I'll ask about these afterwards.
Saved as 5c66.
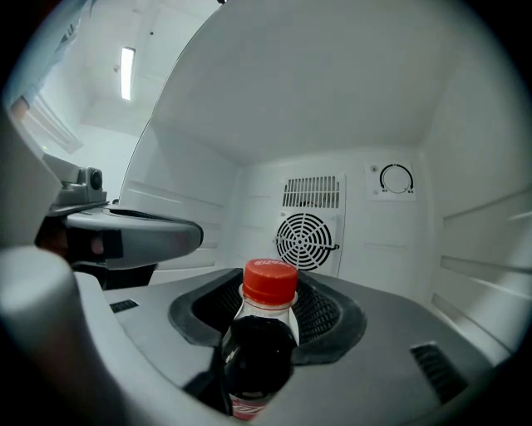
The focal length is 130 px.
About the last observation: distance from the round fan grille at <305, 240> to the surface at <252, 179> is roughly seventeen centimetres
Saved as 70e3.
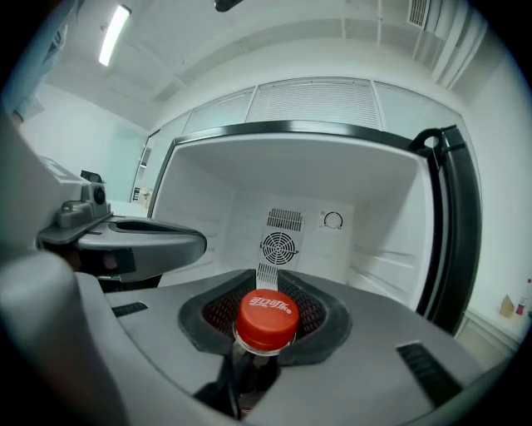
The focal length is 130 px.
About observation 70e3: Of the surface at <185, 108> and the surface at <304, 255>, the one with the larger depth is the surface at <185, 108>.
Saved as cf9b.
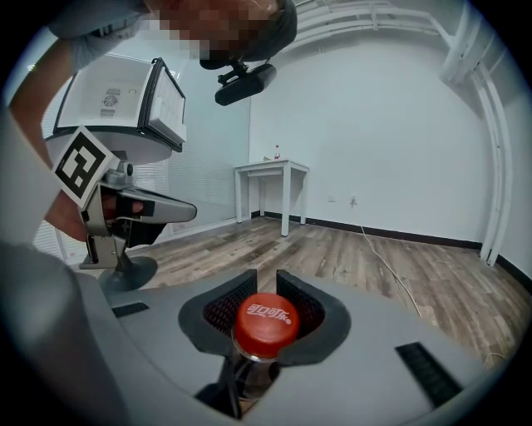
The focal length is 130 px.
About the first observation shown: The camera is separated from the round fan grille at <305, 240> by eighteen centimetres.
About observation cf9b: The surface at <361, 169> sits one hundred seventeen centimetres from the camera.
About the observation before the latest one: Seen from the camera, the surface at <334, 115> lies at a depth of seventy-one centimetres.
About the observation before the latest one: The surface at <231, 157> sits eighteen centimetres from the camera.
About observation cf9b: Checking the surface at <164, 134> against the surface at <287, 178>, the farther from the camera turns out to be the surface at <287, 178>.
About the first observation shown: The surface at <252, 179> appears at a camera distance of twenty-seven centimetres.
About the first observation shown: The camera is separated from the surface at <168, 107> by twelve centimetres.
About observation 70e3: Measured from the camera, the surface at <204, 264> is thirty-one centimetres away.
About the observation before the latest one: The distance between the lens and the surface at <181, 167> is twenty centimetres.
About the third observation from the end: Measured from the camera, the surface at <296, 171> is twenty-two centimetres away.
